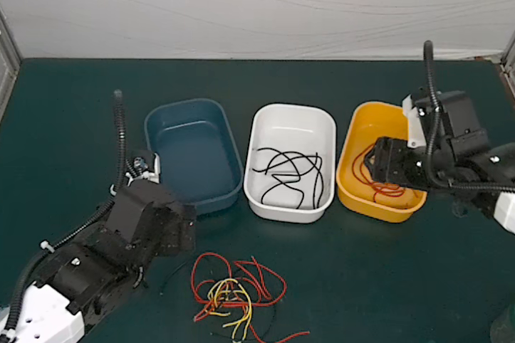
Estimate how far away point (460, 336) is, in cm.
84.2
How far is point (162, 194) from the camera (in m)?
0.619
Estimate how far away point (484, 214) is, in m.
0.582
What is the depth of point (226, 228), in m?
0.969
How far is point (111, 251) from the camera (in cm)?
58.9
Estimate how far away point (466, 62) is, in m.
1.260
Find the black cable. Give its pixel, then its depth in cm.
(287, 168), 104.2 cm
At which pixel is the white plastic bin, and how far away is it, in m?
(289, 156), 1.051 m
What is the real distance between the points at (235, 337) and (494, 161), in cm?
49.5
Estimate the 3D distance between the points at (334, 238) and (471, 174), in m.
0.417
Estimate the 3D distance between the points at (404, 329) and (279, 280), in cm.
21.5
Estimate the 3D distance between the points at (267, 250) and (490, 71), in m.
0.714
